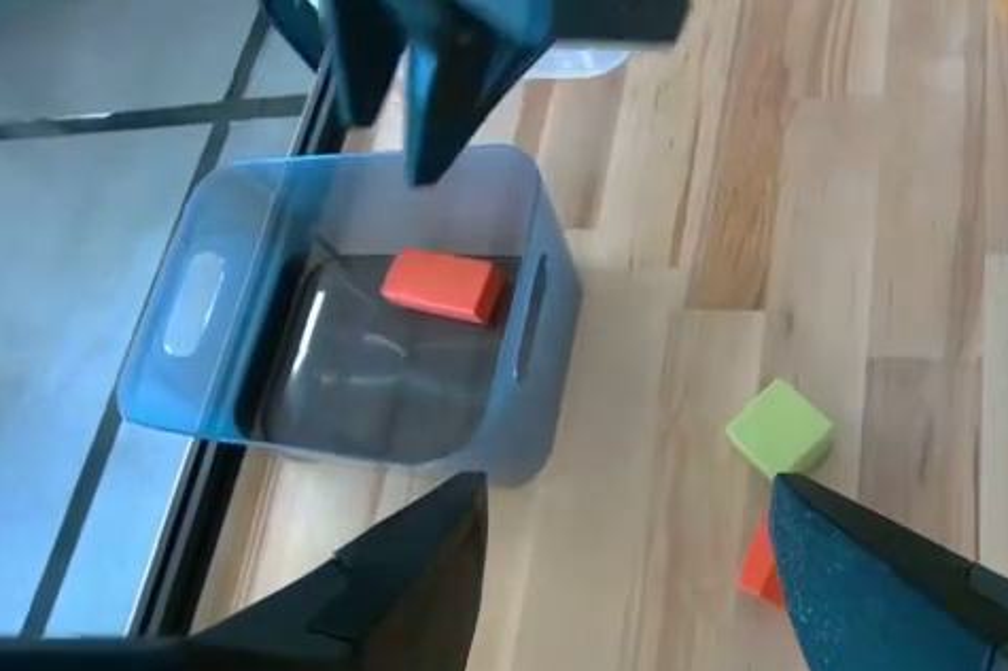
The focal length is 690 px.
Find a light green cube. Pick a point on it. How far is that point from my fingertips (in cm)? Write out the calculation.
Where the fingertips would meet: pixel (641, 509), depth ≈ 11.0 cm
Light green cube: pixel (777, 432), depth ≈ 26.7 cm
Forward = object depth − fingertip depth = 26.7 − 11.0 = 15.7 cm
Right of the fingertips ≈ 6.8 cm
Down from the fingertips ≈ -0.2 cm
Straight-line distance = √(forward² + right² + down²) = √(15.7² + 6.8² + (-0.2)²) = 17.1 cm
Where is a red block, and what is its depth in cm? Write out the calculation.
Position in the image: (448, 285)
Edge pixels: (436, 312), (449, 254)
Size in the image = √((449 − 436)² + (312 − 254)²) = 59 px
True size ≈ 3.2 cm
Depth = focal length × true size / size in the image = 690 × 3.2 / 59 = 37.4 cm
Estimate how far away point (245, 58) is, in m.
2.121
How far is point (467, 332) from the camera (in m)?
0.363
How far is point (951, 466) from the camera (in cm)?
26.8
